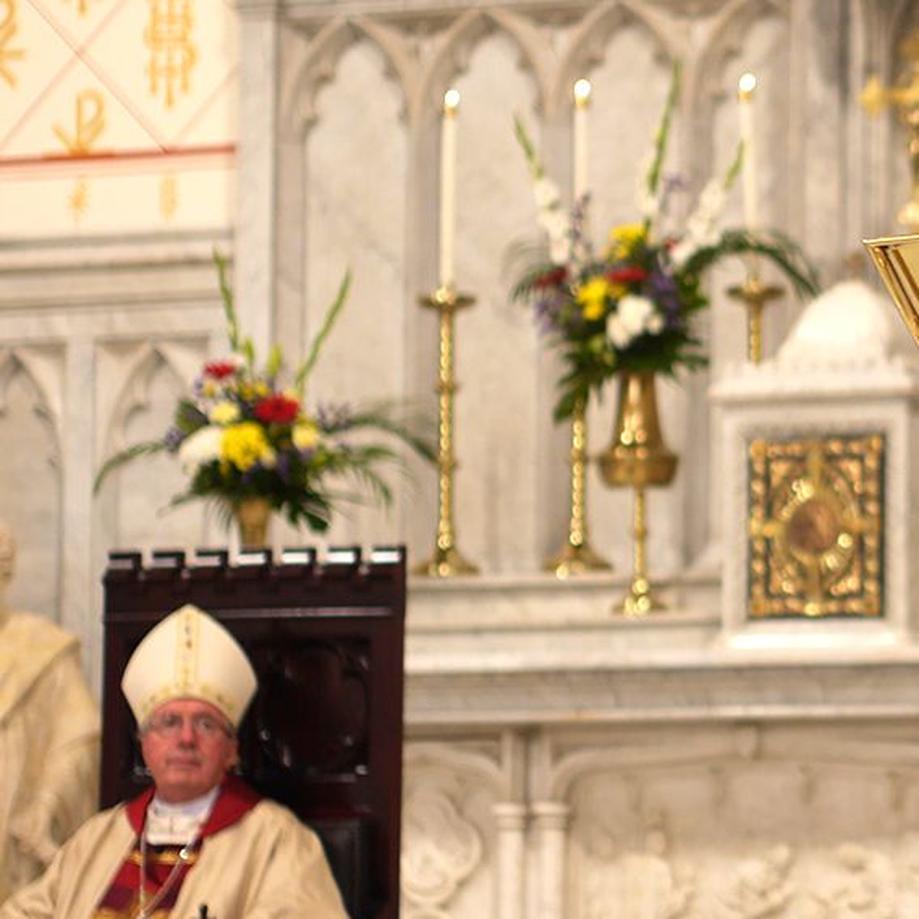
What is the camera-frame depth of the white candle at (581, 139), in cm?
1670.3
